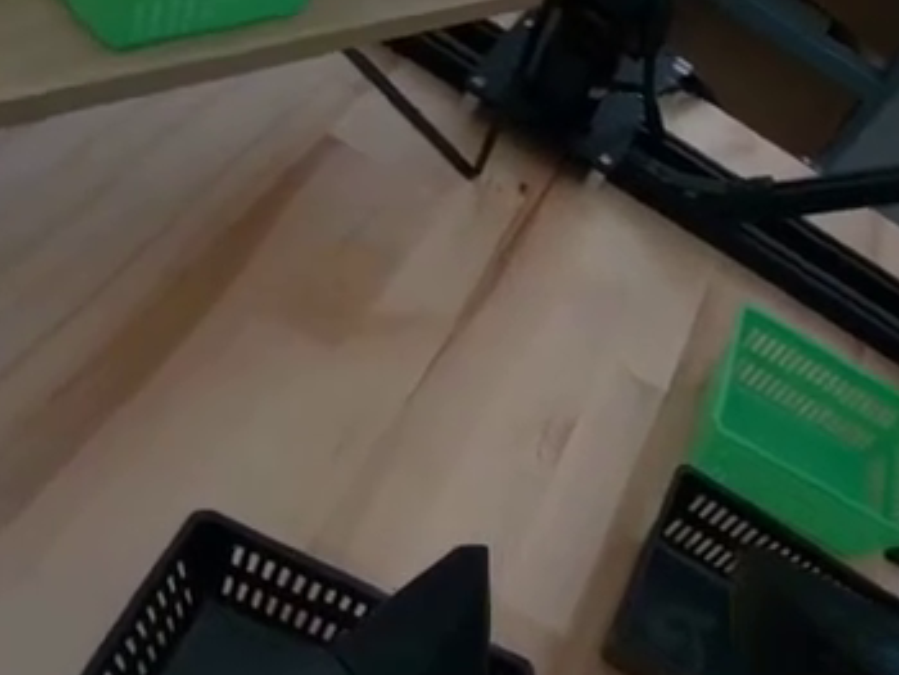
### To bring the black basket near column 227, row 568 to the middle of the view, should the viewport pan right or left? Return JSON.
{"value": "left"}

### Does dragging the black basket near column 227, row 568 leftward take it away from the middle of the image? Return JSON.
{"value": "yes"}

